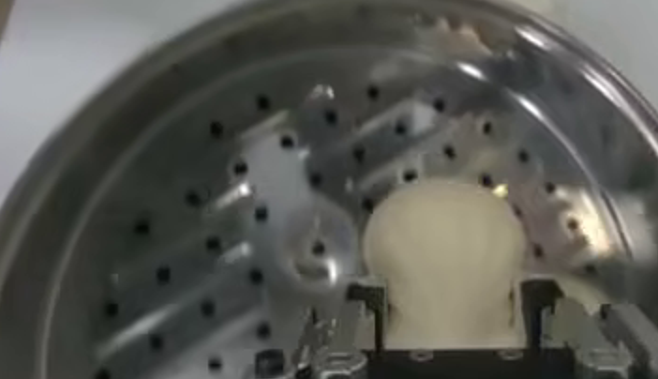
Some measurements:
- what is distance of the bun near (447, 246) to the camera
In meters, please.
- 0.234 meters
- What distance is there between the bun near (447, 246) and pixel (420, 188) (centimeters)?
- 2.5 centimeters
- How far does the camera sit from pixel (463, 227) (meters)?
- 0.235 meters
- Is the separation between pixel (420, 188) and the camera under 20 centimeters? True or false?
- false
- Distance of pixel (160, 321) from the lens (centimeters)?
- 29.1 centimeters
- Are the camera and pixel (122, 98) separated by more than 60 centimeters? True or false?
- false
